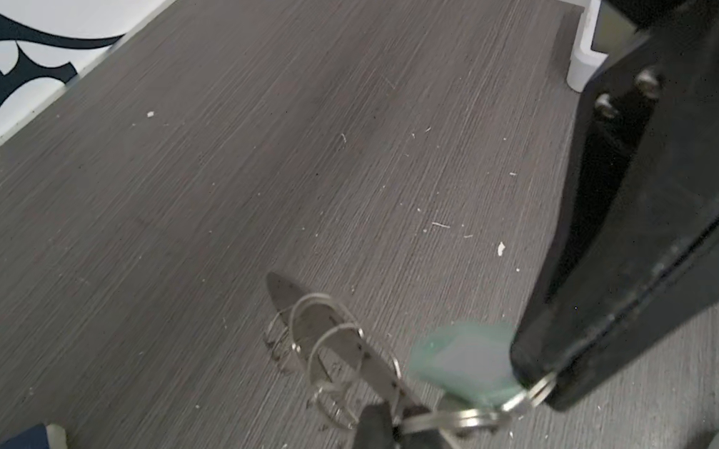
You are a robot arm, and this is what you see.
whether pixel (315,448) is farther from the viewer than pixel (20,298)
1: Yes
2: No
2
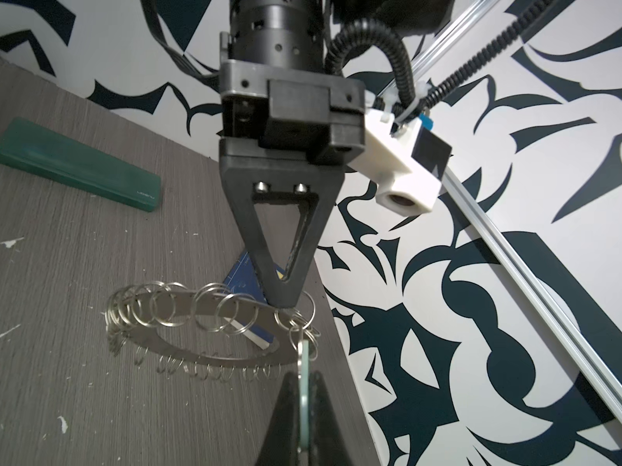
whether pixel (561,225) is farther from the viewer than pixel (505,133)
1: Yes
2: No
2
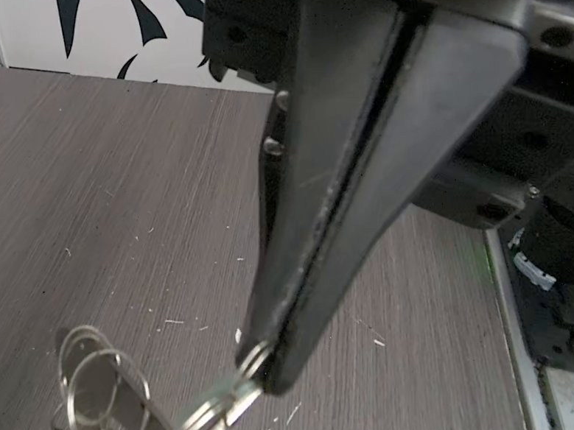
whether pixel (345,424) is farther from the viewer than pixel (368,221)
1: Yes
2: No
1
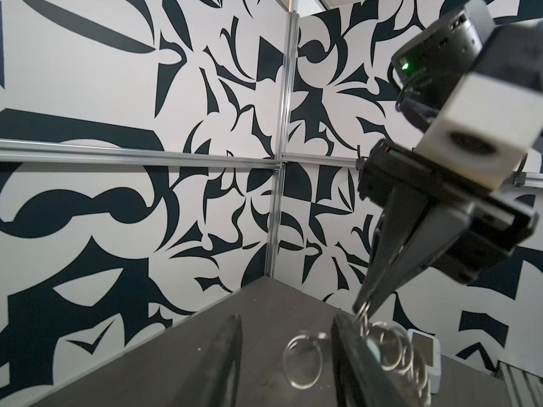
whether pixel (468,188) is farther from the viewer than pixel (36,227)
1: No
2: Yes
1
